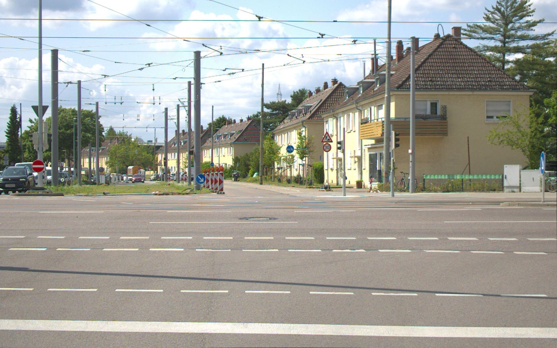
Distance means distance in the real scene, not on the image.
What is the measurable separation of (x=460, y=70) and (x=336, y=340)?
57.5 m

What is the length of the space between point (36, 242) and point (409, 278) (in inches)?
262

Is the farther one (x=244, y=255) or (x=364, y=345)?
(x=244, y=255)

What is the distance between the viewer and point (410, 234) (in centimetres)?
1808

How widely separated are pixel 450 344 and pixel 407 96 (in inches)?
2180

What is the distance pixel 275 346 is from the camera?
8.00 m

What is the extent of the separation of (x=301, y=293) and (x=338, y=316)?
1.48 metres

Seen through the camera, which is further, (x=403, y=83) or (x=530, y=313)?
(x=403, y=83)

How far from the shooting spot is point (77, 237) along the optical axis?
16.9 meters

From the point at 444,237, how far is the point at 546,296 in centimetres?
643

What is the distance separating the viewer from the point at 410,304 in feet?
34.2

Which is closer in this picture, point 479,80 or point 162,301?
point 162,301

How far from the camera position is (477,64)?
64.7 meters

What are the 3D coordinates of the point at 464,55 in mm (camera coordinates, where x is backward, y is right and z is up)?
(-65069, 12306, 7492)

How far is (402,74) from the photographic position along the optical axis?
70.5 meters

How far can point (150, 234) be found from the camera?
58.0 ft

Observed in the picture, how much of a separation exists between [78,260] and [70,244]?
2089mm

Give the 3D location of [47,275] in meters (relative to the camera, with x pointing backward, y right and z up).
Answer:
(-12.17, -2.81, -1.27)

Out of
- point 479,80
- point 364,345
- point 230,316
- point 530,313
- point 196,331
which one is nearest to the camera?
point 364,345

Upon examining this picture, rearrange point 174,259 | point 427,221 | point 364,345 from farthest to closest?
1. point 427,221
2. point 174,259
3. point 364,345

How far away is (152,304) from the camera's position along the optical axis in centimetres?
1023

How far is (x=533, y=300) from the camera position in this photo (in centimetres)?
1086

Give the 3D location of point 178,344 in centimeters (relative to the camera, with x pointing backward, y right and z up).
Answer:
(-805, -80, -140)
